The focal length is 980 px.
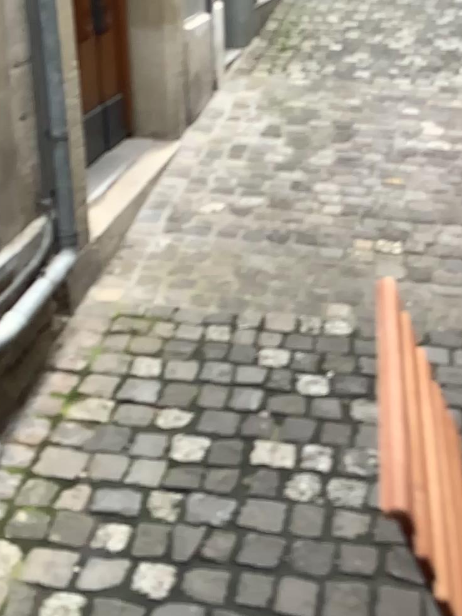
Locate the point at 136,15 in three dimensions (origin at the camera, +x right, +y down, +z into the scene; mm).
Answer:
(-392, -1200, 3970)

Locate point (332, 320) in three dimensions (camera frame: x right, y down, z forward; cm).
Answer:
(30, 4, 287)

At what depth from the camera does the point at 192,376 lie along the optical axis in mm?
2618

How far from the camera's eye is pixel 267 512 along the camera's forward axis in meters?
2.16

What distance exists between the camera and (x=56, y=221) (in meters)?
2.73

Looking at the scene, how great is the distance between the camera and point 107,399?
2.52 m

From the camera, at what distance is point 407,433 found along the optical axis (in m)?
1.11

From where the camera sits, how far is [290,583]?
78.0 inches

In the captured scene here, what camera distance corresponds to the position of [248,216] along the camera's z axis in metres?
3.55

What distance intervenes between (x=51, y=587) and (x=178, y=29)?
2750 mm

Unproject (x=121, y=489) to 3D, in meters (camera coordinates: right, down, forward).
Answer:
(-0.24, 0.40, 2.23)

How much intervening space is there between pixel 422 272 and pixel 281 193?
803 millimetres

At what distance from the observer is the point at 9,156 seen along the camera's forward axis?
2.42 m

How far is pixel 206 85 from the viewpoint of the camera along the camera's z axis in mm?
4489
